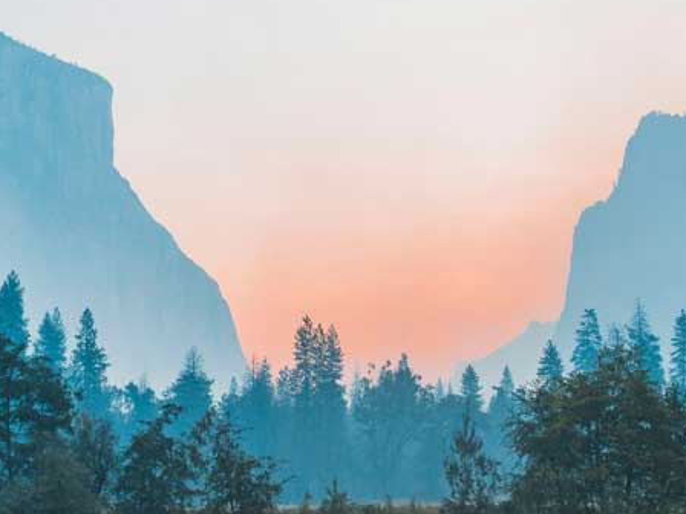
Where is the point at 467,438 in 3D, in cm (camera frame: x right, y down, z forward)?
(374, 543, 3152)

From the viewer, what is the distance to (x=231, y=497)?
31312 millimetres

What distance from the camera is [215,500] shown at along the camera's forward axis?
31.4 m

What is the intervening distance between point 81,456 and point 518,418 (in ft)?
53.6

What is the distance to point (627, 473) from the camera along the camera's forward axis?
28264 mm

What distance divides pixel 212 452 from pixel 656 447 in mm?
13328

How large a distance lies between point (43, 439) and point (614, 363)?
23.5 meters

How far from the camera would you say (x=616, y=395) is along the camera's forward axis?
29.9m

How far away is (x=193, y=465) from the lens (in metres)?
35.0

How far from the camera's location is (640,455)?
28049mm

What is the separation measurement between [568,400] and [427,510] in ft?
23.0

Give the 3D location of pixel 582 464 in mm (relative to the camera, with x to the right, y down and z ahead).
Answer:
(6678, 5778, 29159)

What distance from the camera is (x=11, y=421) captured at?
4493cm

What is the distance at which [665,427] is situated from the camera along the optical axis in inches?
1127

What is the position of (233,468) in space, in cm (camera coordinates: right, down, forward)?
(-325, 631, 3155)

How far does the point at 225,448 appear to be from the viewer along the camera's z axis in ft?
106
